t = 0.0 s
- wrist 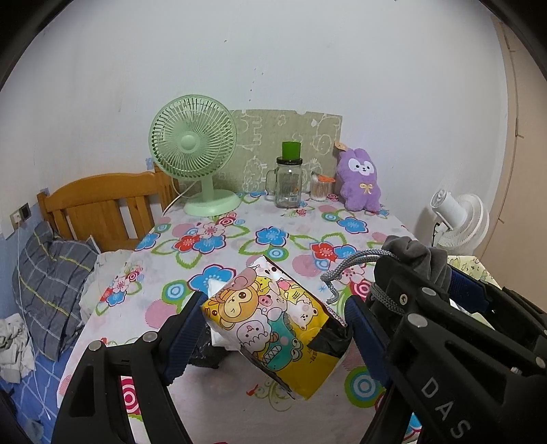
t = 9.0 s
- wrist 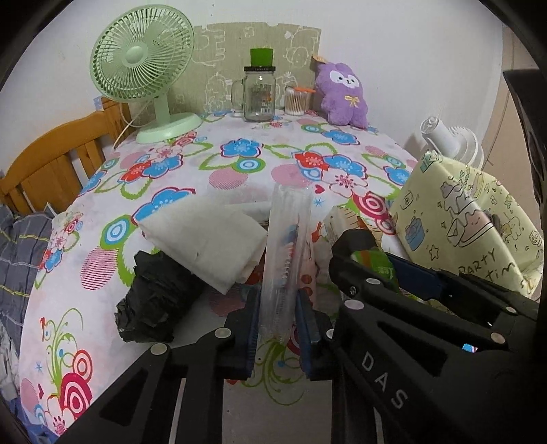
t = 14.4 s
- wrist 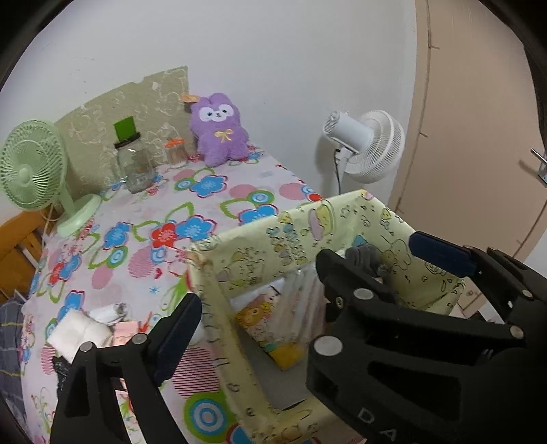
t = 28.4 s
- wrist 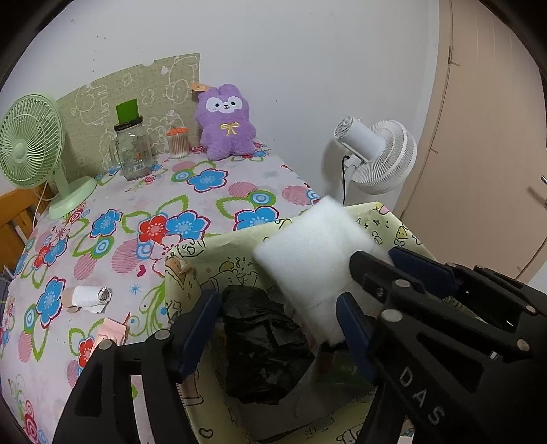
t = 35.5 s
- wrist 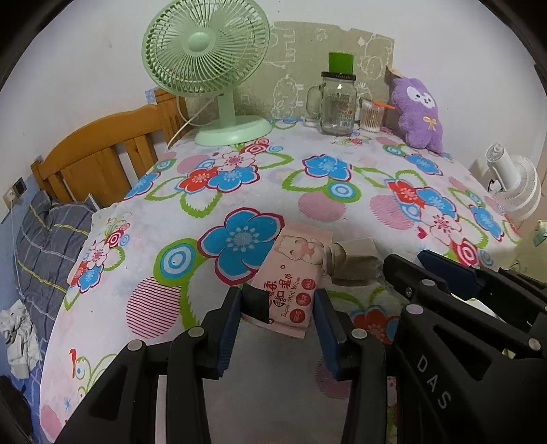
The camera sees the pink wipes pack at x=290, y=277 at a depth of 12.6 cm.
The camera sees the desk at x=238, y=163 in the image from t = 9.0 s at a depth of 29.7 cm.
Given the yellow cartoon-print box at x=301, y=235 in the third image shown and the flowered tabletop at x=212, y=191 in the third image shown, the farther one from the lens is the flowered tabletop.
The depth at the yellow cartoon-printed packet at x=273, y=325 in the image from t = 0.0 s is 9.5 cm.
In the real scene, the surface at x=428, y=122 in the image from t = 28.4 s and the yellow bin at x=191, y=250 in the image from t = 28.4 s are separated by 118.8 cm, point to point.
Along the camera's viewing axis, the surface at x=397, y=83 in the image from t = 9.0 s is 49.6 cm out.
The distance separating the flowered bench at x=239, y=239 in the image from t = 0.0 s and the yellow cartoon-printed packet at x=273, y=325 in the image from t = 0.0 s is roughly 37.4 cm.
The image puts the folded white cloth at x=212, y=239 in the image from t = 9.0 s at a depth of 14.4 cm.
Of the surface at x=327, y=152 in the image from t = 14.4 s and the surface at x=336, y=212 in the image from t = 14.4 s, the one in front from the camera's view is the surface at x=336, y=212 in the image from t = 14.4 s.
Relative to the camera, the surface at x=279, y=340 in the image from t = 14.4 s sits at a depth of 16.5 cm.
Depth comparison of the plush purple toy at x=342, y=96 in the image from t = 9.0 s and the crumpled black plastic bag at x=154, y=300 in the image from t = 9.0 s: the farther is the plush purple toy.
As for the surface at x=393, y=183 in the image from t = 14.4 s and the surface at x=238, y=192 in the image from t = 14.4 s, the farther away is the surface at x=393, y=183 in the image from t = 14.4 s.
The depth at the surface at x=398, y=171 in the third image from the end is 105.0 cm.
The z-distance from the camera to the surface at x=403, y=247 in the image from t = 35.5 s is 18.3 cm.
